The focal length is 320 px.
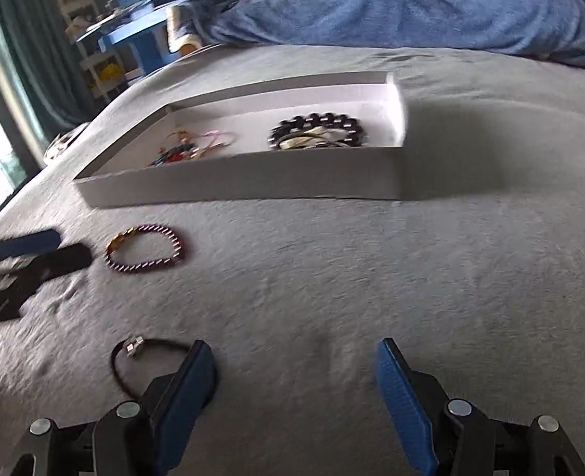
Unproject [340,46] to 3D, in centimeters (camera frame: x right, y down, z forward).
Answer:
(13.2, -53.7, 77.4)

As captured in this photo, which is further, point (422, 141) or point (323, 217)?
point (422, 141)

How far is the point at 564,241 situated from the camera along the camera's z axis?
0.14 metres

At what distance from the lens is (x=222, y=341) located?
0.459 feet

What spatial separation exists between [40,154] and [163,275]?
2100 millimetres

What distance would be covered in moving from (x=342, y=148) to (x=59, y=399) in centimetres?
21.5

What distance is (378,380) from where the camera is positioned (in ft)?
0.36

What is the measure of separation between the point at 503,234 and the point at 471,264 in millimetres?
35

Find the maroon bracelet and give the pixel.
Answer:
(146, 249)

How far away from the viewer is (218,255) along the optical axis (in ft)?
0.61

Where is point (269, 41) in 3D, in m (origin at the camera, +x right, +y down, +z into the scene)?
(-0.068, -0.604, 0.846)

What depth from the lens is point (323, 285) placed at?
155 millimetres

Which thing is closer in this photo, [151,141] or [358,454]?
[358,454]

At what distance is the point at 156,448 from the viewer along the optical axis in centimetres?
5.9

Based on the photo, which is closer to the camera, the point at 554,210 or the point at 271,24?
the point at 554,210

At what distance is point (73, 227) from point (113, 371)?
0.651 ft

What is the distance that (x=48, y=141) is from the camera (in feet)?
4.80

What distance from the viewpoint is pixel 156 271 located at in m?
0.19
